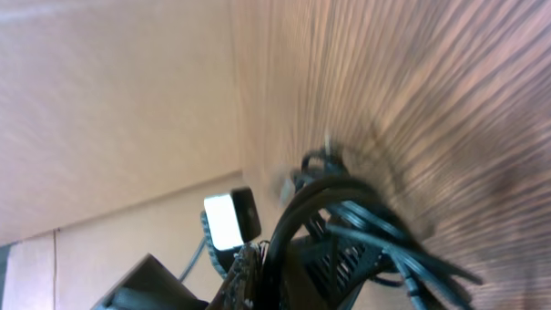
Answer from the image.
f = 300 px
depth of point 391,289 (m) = 0.311
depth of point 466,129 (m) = 0.163
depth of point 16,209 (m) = 0.731
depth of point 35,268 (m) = 0.862
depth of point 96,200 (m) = 0.833
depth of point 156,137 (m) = 0.715
